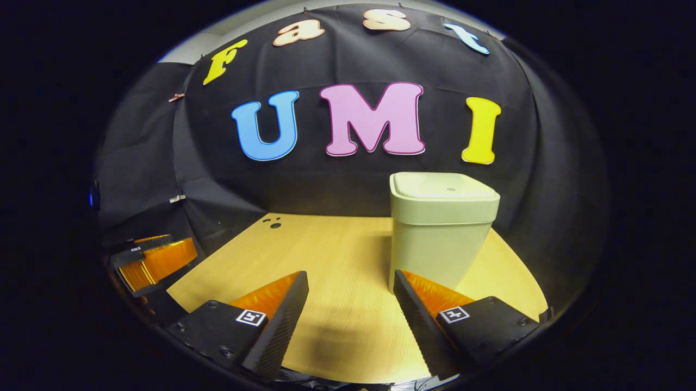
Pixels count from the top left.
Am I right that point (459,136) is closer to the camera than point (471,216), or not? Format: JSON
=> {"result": false}
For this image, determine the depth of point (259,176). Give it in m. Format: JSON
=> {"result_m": 0.718}
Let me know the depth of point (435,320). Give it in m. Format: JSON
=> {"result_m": 0.064}
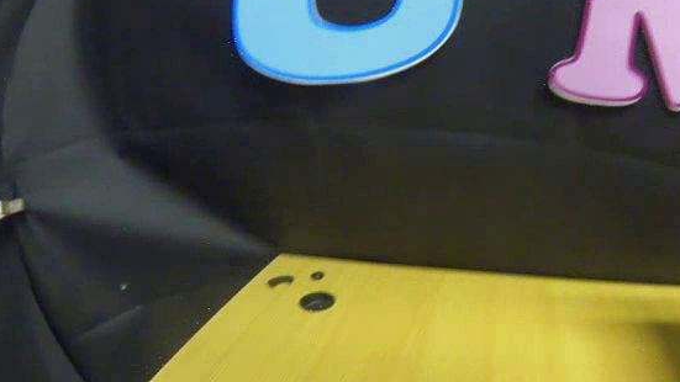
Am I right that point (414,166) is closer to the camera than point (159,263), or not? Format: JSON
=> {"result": true}
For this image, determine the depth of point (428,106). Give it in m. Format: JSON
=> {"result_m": 0.468}
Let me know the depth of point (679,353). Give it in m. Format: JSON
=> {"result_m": 0.312}
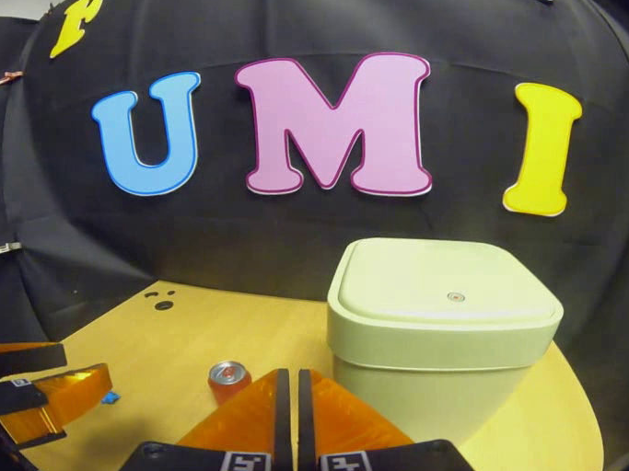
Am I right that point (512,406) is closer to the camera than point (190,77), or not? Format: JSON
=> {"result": true}
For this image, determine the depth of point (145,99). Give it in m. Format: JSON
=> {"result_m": 0.505}
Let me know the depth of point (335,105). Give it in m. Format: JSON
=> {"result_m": 0.473}
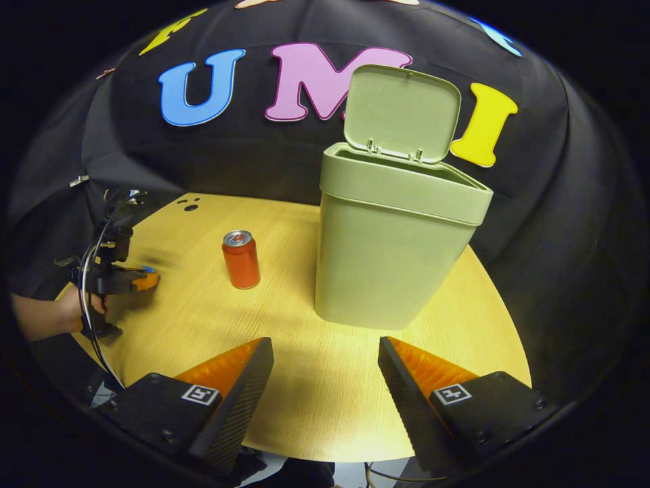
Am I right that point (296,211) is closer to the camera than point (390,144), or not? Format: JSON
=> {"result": false}
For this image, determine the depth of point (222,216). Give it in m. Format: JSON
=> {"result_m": 0.639}
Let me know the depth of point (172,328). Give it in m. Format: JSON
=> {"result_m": 0.296}
